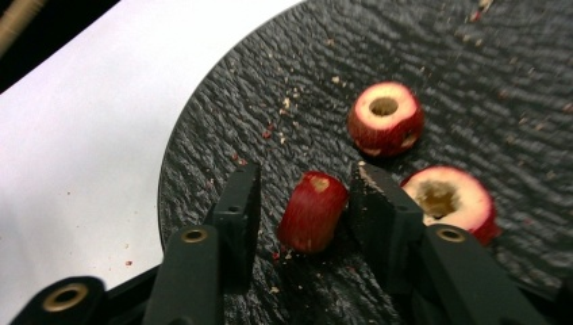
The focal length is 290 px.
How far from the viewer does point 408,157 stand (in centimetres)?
12.4

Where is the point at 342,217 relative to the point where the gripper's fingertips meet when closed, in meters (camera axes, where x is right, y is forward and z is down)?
(0.012, -0.007, 0.011)

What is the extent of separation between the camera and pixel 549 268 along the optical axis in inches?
3.35

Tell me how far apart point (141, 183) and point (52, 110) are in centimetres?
18.8

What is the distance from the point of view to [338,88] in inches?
6.17

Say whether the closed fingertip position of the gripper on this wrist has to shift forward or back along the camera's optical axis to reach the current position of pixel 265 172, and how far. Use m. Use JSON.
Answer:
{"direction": "forward", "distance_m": 0.034}

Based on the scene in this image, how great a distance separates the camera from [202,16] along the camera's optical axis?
28.1cm

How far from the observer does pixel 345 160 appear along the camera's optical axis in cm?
13.5

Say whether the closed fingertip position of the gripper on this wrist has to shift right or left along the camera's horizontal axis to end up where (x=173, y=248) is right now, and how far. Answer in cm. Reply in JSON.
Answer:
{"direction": "left", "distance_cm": 3.0}

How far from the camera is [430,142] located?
0.407 ft

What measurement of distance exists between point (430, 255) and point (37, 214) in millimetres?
261

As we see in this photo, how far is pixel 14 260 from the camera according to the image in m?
0.196

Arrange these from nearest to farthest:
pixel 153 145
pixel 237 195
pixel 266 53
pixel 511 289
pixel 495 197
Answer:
pixel 511 289 < pixel 237 195 < pixel 495 197 < pixel 266 53 < pixel 153 145

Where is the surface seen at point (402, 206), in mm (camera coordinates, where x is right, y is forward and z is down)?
(28, 70, 10)

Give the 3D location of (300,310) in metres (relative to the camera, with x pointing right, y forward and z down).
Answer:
(0.005, 0.103, 0.052)

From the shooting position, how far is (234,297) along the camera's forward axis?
0.111 meters

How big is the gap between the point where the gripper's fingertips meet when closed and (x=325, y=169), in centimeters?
2.6

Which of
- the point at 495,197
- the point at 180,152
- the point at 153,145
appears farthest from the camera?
the point at 153,145

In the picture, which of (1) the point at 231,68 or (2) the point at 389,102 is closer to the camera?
(2) the point at 389,102

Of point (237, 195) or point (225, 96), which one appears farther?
point (225, 96)

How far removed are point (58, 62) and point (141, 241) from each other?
12.55 inches

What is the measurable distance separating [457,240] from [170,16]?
336mm

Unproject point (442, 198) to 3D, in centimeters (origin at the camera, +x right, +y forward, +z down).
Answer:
(5.1, 9.5, 1.1)

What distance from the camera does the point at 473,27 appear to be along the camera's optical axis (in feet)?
0.452

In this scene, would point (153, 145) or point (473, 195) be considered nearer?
point (473, 195)

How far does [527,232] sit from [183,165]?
14.6 cm

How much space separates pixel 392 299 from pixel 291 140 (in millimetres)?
86
